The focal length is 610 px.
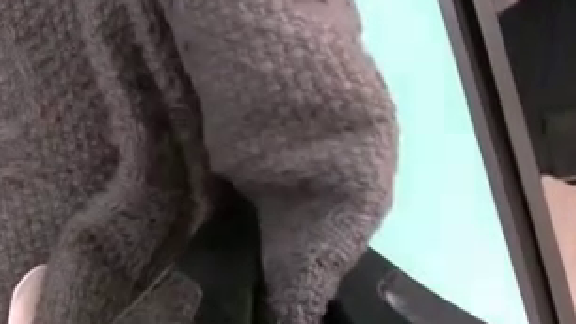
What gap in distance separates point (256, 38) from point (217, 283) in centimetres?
3.5

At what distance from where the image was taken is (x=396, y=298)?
0.070 meters

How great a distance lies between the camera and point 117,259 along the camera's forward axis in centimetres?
10.8

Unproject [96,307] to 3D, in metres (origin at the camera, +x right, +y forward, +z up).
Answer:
(-0.034, 0.107, -0.026)

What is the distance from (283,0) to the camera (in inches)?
3.34

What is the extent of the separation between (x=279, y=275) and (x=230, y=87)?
2.8 cm

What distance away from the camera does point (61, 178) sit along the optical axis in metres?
0.112

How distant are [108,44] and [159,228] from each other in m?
0.034

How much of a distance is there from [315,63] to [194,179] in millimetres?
36

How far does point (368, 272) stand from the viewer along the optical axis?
3.02 inches

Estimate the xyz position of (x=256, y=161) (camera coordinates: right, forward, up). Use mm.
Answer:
(-5, 91, 0)

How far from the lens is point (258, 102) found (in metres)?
0.088

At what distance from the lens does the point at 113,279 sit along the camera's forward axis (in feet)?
0.355

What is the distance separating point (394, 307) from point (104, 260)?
0.192ft

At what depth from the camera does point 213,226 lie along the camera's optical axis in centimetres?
9.0

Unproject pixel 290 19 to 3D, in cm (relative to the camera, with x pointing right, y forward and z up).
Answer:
(0.0, 8.5, 2.0)

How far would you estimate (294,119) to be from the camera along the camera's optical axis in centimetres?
8.7

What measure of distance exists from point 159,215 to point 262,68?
0.123 feet
